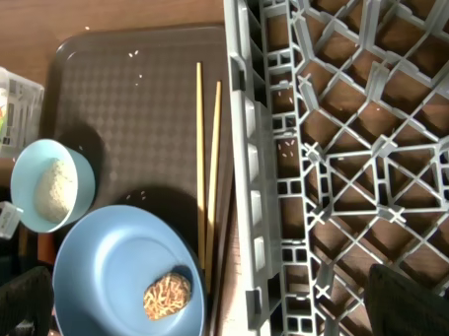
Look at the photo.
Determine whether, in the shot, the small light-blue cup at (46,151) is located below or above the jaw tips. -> above
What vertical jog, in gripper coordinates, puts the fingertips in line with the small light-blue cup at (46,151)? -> down 7.5 cm
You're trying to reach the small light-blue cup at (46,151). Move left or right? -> left
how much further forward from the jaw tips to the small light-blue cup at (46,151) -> 32.4 cm
